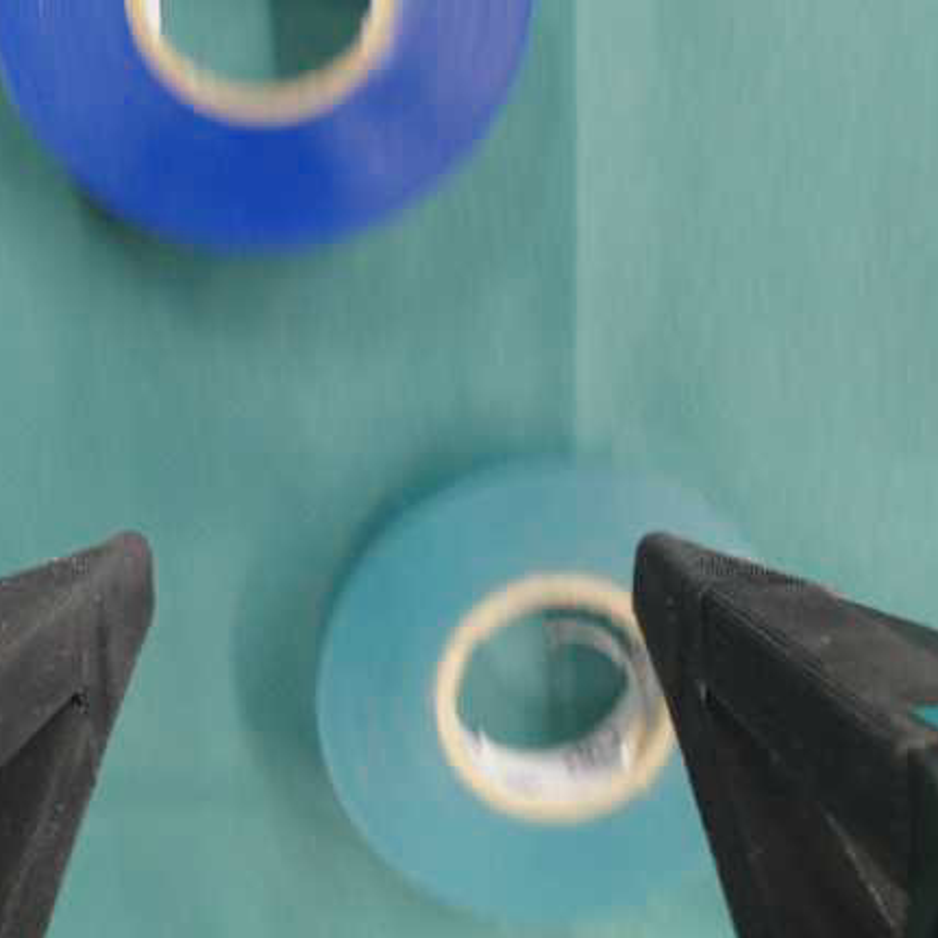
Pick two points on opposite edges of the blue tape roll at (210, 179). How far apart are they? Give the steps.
Actual span ≈ 6.3 cm
Opposite edges: (29, 124), (488, 124)
Span in the image = 488 - 29 = 459 px
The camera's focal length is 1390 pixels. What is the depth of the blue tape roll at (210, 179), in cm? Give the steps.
Depth = focal length × actual span / span in the image = 1390 × 6.3 / 459 = 19.1 cm
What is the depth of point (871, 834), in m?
0.10
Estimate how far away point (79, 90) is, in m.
0.19
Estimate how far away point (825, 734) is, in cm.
10.4
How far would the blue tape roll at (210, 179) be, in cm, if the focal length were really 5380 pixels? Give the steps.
Depth = focal length × actual span / span in the image = 5380 × 6.3 / 459 = 73.8 cm
